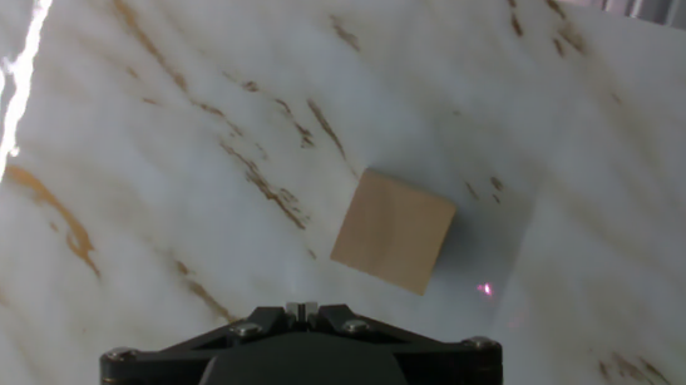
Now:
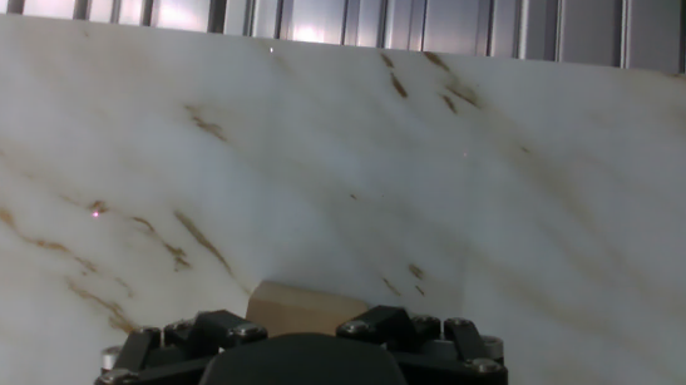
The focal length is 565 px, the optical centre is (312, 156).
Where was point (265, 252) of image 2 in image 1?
[374, 145]
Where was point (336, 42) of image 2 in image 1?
out of view
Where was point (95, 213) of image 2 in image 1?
[248, 91]
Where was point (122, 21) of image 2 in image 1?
out of view
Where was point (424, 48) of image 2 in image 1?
out of view
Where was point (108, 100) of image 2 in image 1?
[270, 1]
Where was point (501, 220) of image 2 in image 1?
[580, 154]
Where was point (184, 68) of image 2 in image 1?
out of view
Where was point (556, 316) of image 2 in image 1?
[610, 242]
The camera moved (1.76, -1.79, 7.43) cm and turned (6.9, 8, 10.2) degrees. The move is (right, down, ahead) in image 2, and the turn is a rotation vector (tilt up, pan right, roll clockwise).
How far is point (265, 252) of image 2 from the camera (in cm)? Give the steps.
Same point in image 1: (374, 145)
Lens distortion: small
With the camera's turn undone = (374, 145) rotated by (-6.9, -8, -10.2) degrees = (298, 209)
Shift in y = 209 − 252 = -43 px
Pixels from centre = 209 − 156 = 53 px
Depth = (focal length × move down − pixels from centre × move ahead) ÷ shift = (565 × (-1.79) − 53 × 7.43) ÷ (-43) = (-1011.35 − 393.79) ÷ (-43) = -1405.14 ÷ (-43) = 32.7 cm
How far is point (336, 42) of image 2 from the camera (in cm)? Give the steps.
Same point in image 1: out of view, so can't triangulate
Depth ≈ 33.8 cm
